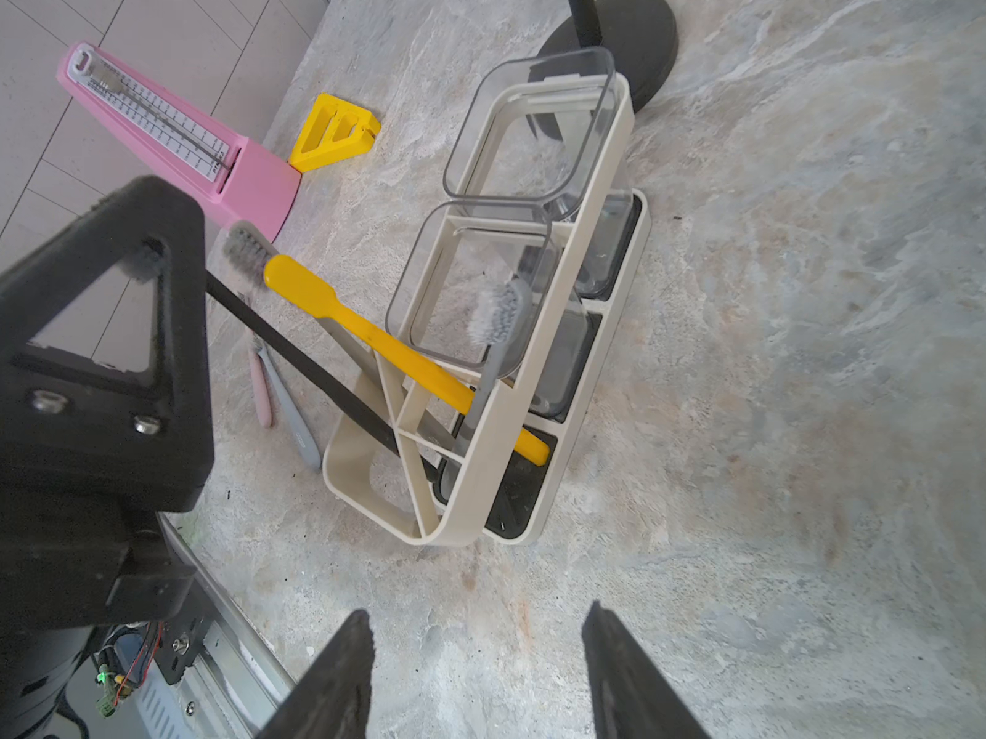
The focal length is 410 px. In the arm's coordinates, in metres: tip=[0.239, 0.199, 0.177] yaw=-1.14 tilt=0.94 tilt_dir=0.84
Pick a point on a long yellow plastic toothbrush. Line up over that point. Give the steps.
Long yellow plastic toothbrush: pixel (302, 288)
Where the gripper would land: (623, 592)
Error right in the image: about -0.065 m
Error up in the image: about 0.097 m
Image right, in the arm's axes = (cos(yaw), sin(yaw)) = (cos(-1.14), sin(-1.14)) = (0.418, -0.909)
Image up, in the arm's axes = (-sin(yaw), cos(yaw)) = (0.909, 0.418)
Move = error right * image right + error up * image up = -0.065 * (0.418, -0.909) + 0.097 * (0.909, 0.418) = (0.061, 0.100) m
Target = tip + move = (0.239, 0.199) + (0.061, 0.100) = (0.300, 0.299) m
Distance to move = sqrt(0.061^2 + 0.100^2) = 0.117 m
Lined up before moving (within 0.02 m)? 0.117 >= 0.02, so no
